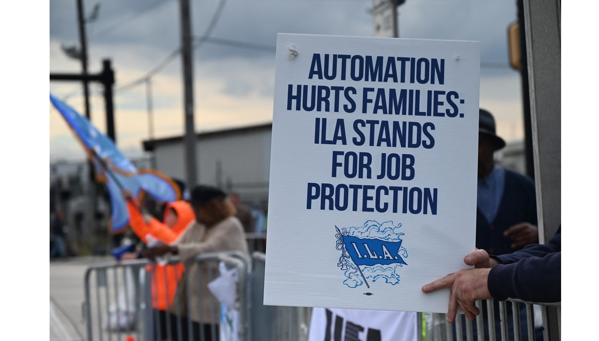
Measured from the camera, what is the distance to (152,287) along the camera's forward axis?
20.0 ft

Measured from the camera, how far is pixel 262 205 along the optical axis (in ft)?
68.2

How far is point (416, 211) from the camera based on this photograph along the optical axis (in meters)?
2.17

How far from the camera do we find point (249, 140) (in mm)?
29438

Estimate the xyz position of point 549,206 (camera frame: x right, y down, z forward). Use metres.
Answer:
(0.96, 0.14, 2.54)

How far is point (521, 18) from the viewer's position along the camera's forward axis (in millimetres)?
4402

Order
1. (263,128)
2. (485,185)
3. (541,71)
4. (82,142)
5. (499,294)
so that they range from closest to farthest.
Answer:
(499,294) < (541,71) < (485,185) < (82,142) < (263,128)

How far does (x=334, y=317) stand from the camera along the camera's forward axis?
12.1 feet

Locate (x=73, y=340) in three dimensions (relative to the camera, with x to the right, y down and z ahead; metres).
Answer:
(-2.78, 2.10, 8.16)

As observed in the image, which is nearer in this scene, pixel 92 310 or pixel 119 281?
pixel 92 310

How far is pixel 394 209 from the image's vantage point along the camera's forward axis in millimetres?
2174

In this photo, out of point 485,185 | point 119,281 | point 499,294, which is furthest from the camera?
point 119,281

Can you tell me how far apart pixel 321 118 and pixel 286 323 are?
113 inches

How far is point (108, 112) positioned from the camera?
14961 millimetres

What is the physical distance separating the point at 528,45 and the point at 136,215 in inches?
196

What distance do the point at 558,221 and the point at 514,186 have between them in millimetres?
1349

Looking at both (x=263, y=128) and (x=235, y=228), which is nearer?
(x=235, y=228)

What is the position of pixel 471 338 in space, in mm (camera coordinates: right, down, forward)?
(698, 683, 2686)

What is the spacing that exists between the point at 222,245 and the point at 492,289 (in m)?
4.13

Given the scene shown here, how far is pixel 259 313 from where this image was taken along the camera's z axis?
5250 millimetres

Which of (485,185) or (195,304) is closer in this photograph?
(485,185)

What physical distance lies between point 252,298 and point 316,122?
336 centimetres

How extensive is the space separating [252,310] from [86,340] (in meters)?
3.76
